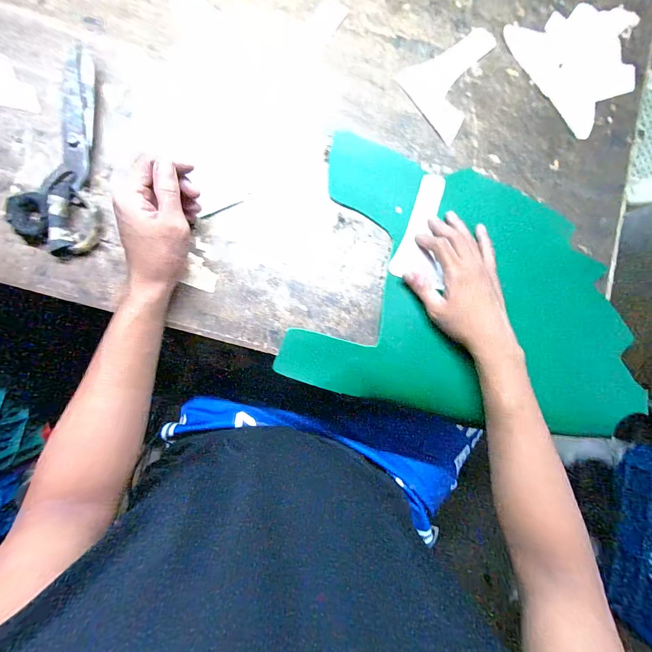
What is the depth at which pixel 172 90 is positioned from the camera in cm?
41.0

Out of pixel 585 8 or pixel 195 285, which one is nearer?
pixel 195 285

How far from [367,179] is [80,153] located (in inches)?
12.93

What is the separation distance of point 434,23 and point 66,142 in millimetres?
473

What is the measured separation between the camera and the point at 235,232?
0.412m

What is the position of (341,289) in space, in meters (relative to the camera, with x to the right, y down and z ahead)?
(0.019, -0.044, 0.415)

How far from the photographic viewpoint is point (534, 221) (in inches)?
17.80

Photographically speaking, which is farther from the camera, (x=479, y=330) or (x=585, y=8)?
(x=585, y=8)

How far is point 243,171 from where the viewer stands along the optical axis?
1.374 ft

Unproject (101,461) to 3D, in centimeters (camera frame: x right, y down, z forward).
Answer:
(-22.4, 13.5, 34.0)

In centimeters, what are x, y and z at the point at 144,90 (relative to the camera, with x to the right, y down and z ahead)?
(-21.6, -27.9, 40.3)

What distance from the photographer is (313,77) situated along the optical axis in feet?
1.391

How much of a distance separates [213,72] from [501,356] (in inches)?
18.81

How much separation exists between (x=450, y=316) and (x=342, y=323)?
4.89 inches

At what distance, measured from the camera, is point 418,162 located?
434 mm

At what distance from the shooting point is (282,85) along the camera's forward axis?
1.391 ft

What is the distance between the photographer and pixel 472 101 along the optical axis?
0.446 metres

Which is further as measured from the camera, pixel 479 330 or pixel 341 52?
pixel 341 52

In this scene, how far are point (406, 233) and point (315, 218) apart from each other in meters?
0.115

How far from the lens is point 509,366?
0.371 meters

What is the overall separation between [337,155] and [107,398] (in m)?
0.377
